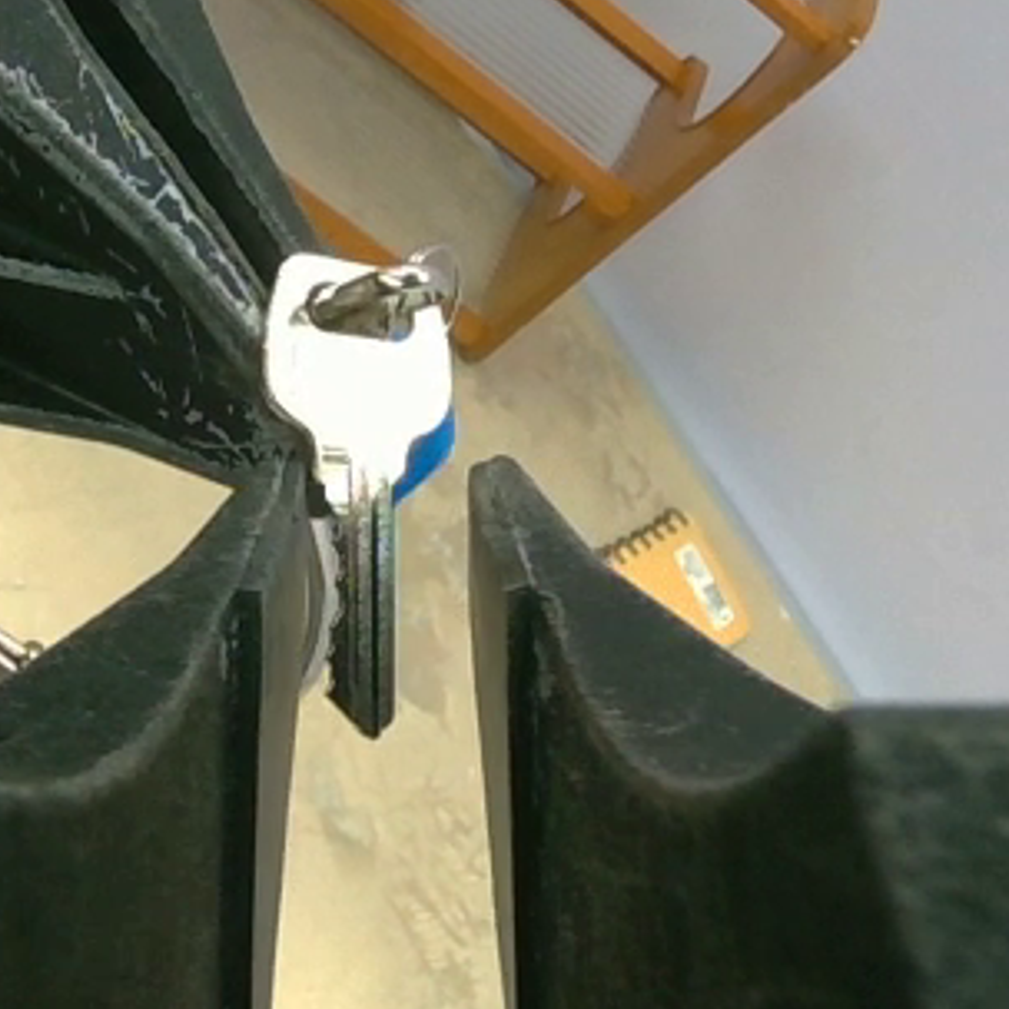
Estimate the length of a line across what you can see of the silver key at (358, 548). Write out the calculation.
Real span ≈ 5.3 cm
Edge pixels: (358, 263), (358, 725)
Apparent span = 725 - 263 = 462 px
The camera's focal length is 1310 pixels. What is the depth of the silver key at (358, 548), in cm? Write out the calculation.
Depth = focal length · real span / apparent span = 1310 · 5.3 / 462 = 15.0 cm
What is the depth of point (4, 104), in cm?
12.7
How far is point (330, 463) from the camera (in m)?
0.150
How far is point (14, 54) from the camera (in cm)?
12.8
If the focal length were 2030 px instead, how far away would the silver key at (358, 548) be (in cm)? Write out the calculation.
Depth = focal length · real span / apparent span = 2030 · 5.3 / 462 = 23.3 cm
